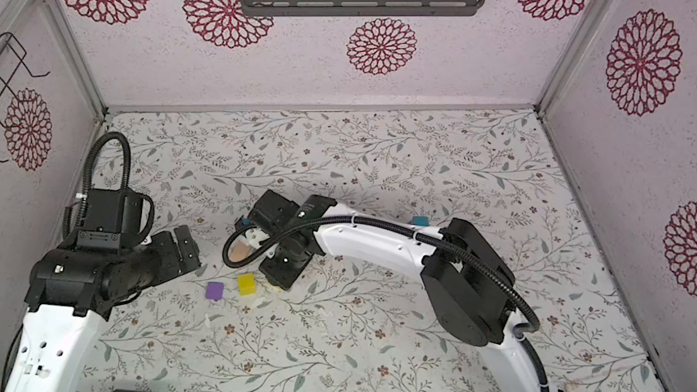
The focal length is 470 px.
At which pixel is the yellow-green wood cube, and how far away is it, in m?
(247, 285), 0.919 m
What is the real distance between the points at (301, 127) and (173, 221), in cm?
39.8
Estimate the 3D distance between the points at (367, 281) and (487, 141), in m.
0.50
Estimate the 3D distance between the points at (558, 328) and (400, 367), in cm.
31.0
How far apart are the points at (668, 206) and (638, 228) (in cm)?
8.7
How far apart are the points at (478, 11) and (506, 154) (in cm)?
38.4
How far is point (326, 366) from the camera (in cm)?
83.4
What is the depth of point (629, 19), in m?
0.98
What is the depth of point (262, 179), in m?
1.10
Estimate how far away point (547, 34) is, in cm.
111.8
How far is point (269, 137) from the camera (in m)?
1.18
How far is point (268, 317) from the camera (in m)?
0.89
